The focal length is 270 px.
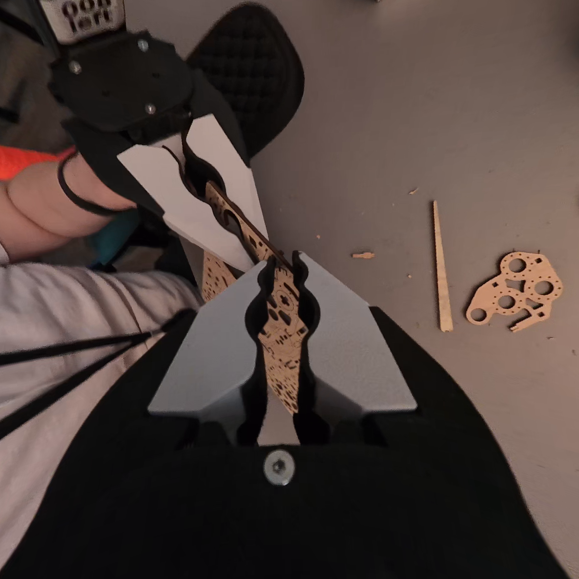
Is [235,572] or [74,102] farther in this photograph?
[74,102]

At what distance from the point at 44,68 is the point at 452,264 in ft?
7.998

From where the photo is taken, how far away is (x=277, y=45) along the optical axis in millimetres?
232

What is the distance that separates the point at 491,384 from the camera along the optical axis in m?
0.215

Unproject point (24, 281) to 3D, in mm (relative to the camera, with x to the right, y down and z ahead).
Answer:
(-294, -10, 289)

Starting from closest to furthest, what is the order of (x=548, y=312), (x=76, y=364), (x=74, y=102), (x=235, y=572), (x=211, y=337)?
(x=235, y=572) < (x=211, y=337) < (x=74, y=102) < (x=548, y=312) < (x=76, y=364)

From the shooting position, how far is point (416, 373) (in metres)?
0.074

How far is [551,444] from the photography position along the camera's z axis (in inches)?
8.06

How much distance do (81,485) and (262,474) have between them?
0.114 feet

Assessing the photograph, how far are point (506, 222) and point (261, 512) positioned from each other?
0.241 meters

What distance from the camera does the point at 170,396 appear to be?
6.7 cm

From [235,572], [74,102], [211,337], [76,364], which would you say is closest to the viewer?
[235,572]

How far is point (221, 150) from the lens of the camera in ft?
0.527

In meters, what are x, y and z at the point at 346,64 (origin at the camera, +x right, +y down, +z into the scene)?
(0.049, -0.196, 0.227)

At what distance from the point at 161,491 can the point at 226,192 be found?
146 millimetres

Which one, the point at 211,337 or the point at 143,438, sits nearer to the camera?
the point at 143,438

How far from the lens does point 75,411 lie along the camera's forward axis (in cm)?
27.4

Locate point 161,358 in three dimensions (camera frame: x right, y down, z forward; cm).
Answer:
(-3.7, 2.0, 7.7)

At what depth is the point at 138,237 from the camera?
588 mm

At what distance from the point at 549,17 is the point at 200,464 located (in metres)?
0.312

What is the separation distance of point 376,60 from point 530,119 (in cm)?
12.4

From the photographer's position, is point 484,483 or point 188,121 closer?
point 484,483

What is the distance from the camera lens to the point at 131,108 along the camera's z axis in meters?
0.145
